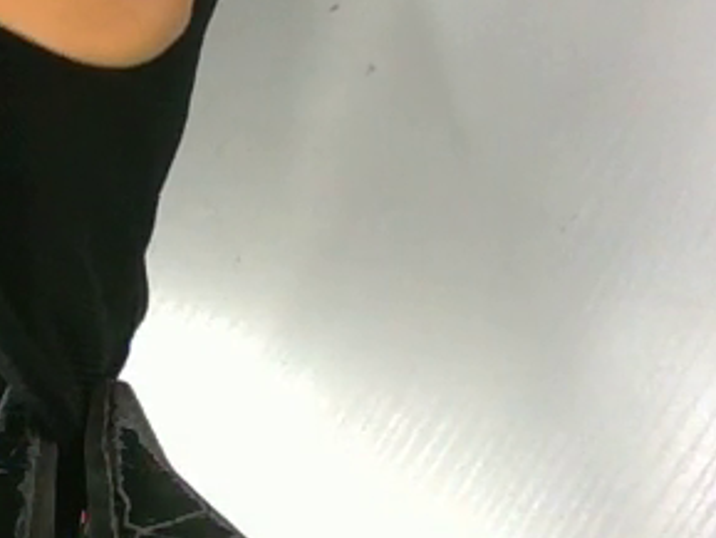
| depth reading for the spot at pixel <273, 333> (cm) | 31 |
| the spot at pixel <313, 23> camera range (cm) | 31 |
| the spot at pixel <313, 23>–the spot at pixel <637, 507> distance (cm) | 15 |
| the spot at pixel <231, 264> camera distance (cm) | 31 |
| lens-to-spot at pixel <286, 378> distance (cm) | 31 |
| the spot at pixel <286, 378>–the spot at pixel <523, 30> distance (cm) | 11 |
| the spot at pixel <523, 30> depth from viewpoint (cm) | 30 |
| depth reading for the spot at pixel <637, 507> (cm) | 29 |
